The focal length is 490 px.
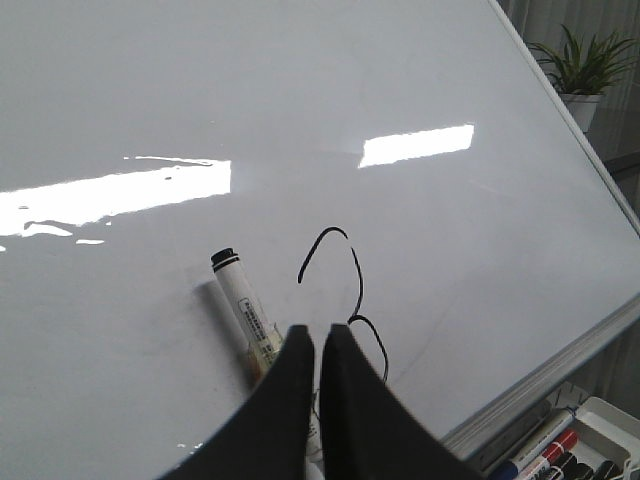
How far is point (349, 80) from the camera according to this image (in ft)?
1.356

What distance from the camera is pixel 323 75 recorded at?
1.301 ft

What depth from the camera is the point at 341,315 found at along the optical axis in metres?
0.309

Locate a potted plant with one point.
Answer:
[585,64]

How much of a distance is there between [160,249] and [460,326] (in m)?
0.222

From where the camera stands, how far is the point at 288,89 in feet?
1.206

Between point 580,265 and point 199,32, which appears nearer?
point 199,32

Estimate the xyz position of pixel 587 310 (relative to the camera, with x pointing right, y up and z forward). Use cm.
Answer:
(25.2, -8.5, 47.0)

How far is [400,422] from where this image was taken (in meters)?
0.075

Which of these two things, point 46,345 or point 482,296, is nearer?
point 46,345

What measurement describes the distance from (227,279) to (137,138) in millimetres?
101

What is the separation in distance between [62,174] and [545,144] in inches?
19.93

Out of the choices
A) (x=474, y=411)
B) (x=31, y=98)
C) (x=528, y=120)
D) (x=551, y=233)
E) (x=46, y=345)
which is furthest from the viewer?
(x=528, y=120)

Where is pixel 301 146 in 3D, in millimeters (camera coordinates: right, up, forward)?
(-14, 53, 351)

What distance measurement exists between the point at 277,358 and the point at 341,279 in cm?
22.8

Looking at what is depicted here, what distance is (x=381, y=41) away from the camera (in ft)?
1.529

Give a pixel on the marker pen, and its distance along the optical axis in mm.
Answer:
[241,299], 253 mm

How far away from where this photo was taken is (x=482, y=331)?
0.376 meters

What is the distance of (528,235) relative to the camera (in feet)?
1.537
